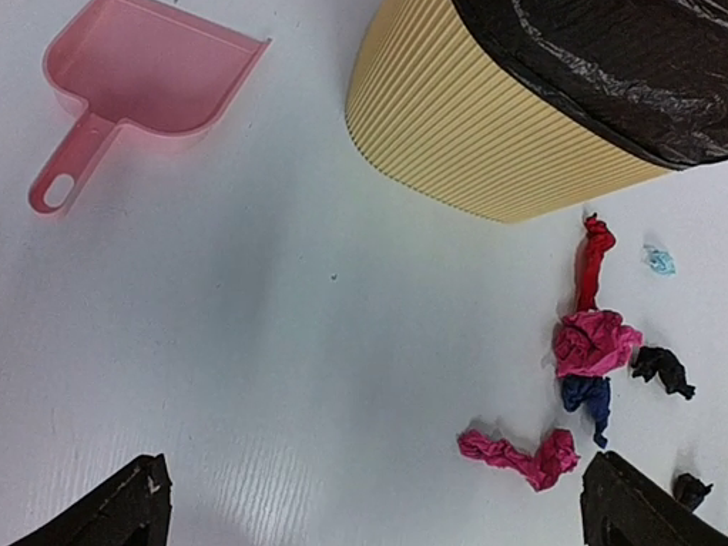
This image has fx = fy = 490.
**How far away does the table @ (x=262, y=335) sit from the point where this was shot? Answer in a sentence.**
Its depth is about 307 millimetres.

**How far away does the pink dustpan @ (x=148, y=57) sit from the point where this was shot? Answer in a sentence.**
Its depth is about 310 millimetres.

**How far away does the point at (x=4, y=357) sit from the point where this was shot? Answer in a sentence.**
Its depth is about 243 millimetres.

